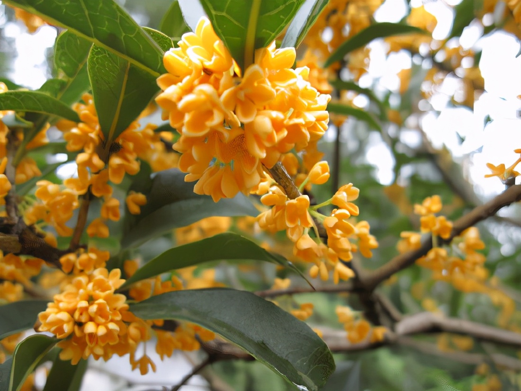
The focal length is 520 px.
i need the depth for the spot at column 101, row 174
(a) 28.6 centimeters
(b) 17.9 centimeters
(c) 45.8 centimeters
b
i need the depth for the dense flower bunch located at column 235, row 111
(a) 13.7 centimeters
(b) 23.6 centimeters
a
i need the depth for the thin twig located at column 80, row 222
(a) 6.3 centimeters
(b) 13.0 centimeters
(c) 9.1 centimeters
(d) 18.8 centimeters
d
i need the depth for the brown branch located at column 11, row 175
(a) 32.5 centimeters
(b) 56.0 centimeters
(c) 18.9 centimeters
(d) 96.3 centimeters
c
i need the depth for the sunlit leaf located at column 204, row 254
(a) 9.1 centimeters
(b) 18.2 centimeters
b
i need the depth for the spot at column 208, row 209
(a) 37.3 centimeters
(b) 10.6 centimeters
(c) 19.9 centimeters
c
